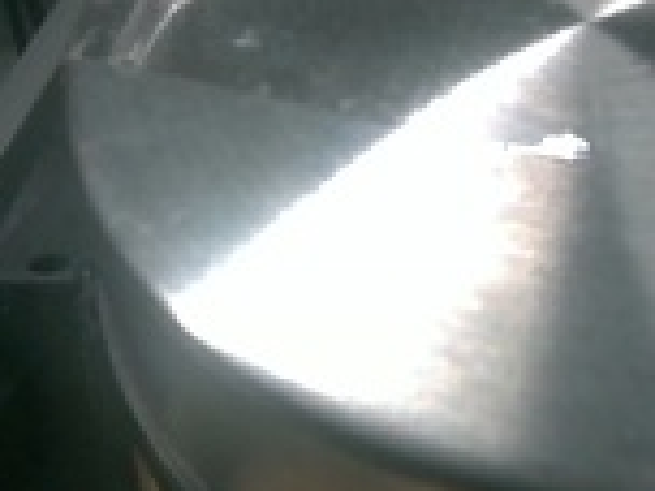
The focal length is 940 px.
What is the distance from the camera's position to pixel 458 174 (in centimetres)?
6.9

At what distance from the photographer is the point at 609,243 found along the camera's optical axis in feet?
0.213

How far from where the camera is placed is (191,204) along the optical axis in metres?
0.069

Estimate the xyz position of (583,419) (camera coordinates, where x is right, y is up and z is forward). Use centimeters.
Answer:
(1.6, -1.1, 5.8)

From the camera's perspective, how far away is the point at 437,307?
0.206 feet

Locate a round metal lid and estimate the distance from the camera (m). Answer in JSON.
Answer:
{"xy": [592, 230], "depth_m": 0.065}

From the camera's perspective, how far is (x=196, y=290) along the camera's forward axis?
0.064 meters

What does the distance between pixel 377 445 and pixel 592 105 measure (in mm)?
32

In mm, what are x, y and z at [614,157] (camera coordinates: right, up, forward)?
(22, 7, 68)

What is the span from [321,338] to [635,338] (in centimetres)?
2.1

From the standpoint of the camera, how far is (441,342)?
2.41 inches

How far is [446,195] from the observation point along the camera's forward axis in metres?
0.068

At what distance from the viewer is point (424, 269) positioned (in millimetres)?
64

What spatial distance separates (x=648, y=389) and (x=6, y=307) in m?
0.054

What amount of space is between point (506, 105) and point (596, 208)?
0.011 metres
